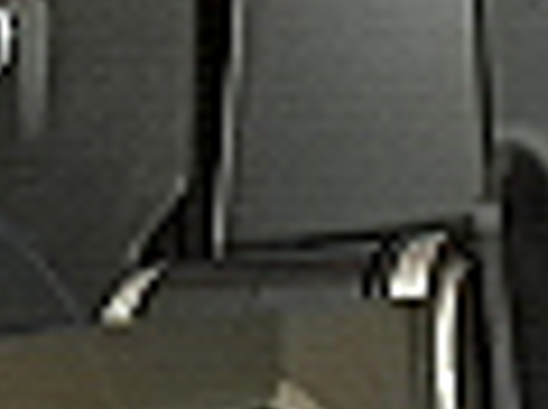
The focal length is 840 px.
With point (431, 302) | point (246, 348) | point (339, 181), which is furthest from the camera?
point (339, 181)

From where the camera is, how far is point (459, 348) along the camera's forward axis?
0.34 meters

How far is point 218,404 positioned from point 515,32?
27.5 centimetres

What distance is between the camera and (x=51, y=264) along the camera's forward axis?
56.8 cm

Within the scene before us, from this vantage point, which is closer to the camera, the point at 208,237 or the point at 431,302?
the point at 431,302

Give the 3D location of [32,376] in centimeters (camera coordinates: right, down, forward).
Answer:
(-5.3, 3.8, 19.6)

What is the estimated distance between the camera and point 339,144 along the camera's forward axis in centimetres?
50.2

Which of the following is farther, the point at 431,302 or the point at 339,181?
the point at 339,181

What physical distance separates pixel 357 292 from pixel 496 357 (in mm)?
80

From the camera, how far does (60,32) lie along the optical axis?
59.7 cm

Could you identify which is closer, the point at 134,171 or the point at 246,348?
the point at 246,348

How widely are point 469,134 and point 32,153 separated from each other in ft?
0.99

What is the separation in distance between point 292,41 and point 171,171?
0.372 ft

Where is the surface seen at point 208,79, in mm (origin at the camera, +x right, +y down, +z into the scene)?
(-40, -80, 543)

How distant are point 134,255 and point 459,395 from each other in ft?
0.84

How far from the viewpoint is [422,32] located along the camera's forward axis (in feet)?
1.61

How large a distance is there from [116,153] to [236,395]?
0.33 metres

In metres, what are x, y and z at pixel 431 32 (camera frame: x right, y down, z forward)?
(0.094, -0.102, 0.487)

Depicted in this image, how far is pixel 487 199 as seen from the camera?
1.387ft

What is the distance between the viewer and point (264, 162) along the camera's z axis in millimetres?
526

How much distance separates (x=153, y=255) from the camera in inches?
20.67

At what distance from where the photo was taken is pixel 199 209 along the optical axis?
519mm

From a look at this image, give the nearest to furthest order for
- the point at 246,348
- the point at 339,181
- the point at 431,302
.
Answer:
the point at 246,348
the point at 431,302
the point at 339,181
